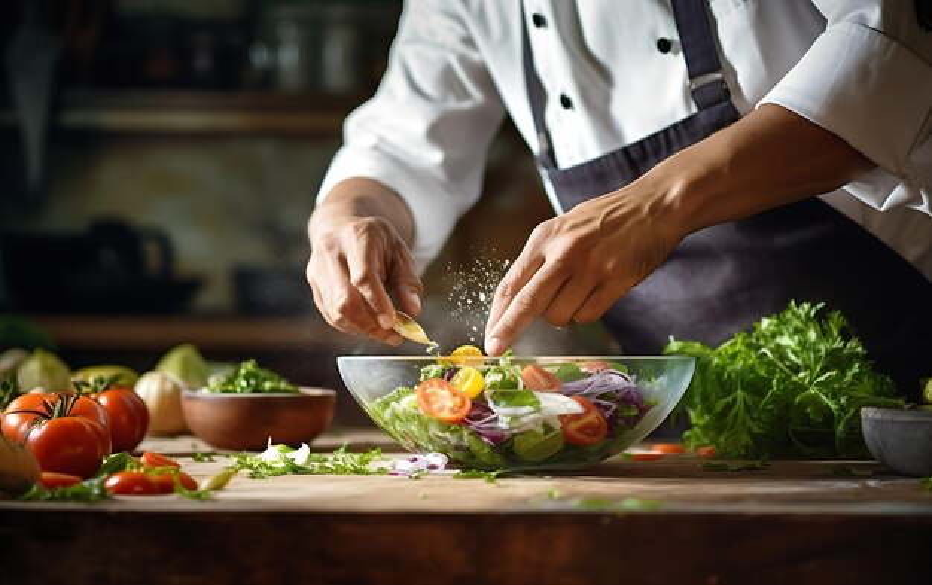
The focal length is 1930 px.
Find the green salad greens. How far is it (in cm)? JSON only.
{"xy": [783, 387], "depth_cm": 161.9}
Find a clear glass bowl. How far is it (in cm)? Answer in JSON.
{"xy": [518, 410], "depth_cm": 143.6}
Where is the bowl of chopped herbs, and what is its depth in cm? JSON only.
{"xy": [256, 410], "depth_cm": 172.5}
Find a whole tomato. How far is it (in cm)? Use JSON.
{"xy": [64, 433], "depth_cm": 144.2}
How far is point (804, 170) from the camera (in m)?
1.560
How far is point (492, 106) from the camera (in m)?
2.065
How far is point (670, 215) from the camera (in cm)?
151.8
